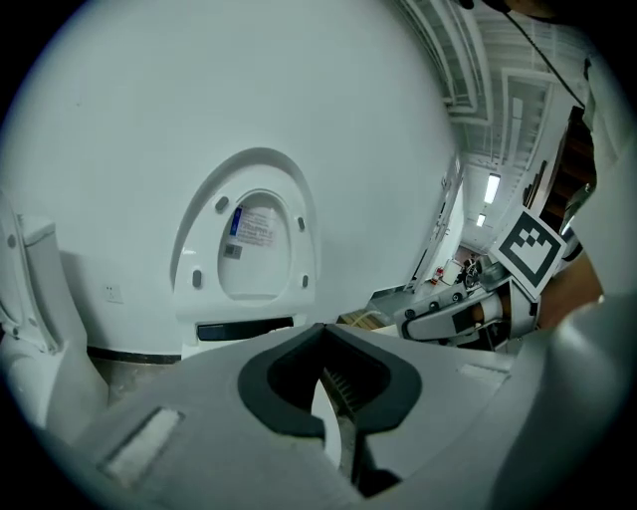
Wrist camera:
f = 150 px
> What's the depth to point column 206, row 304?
About 28.7 cm.
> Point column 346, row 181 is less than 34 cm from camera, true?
No.
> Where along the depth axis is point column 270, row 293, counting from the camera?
About 44.6 cm.
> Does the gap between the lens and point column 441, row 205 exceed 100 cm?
Yes.
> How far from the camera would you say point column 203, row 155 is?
About 30.6 cm.
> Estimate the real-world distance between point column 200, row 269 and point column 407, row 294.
About 220.7 cm.
